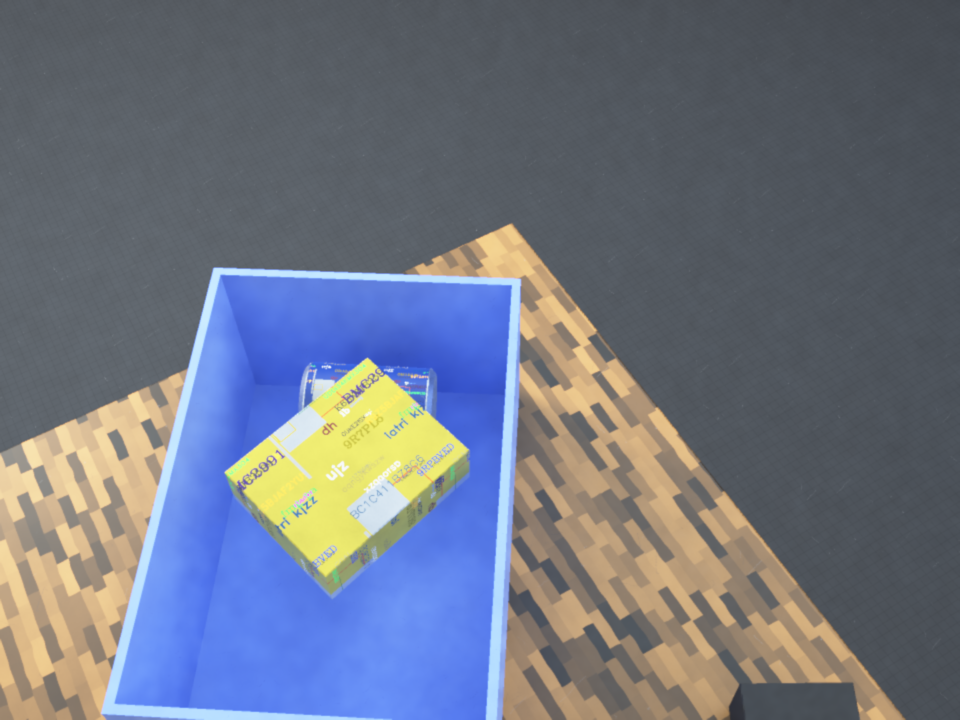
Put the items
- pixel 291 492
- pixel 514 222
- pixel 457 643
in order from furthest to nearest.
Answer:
pixel 514 222 → pixel 457 643 → pixel 291 492

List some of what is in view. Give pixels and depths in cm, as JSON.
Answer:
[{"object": "box", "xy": [349, 476], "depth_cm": 85.4}]

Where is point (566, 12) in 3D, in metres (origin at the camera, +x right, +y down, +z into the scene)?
(0.201, -0.806, 2.665)

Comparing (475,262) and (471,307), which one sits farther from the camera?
(475,262)

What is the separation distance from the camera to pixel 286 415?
1085 mm

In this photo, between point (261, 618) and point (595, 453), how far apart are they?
33.1 cm

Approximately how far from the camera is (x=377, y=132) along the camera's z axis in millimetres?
2451

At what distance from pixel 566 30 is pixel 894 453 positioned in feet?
4.055

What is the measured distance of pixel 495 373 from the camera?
3.493 feet

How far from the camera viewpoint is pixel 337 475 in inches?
33.65

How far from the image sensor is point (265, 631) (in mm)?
962

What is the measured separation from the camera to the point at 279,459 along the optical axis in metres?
0.861

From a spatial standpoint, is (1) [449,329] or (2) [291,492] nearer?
(2) [291,492]

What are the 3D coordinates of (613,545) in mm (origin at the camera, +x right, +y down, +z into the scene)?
(117, 162, 1004)

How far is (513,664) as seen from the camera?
0.945 m

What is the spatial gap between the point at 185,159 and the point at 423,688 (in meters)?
1.734

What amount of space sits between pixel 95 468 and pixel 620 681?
0.511m

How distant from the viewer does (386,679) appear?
3.073 ft
